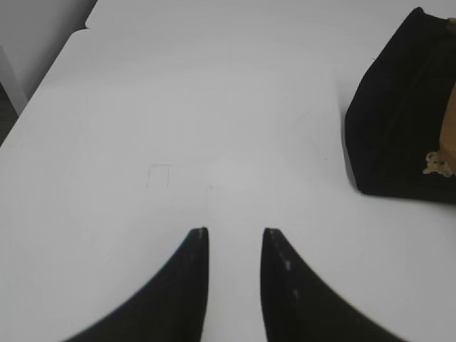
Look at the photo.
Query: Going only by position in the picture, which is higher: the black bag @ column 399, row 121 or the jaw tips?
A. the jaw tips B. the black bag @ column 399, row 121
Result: B. the black bag @ column 399, row 121
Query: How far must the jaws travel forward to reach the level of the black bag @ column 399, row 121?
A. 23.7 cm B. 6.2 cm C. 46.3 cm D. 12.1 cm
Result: A. 23.7 cm
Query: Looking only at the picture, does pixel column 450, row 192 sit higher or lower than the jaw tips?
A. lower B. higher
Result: B. higher
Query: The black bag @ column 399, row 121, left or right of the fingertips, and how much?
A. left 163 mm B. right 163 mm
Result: B. right 163 mm
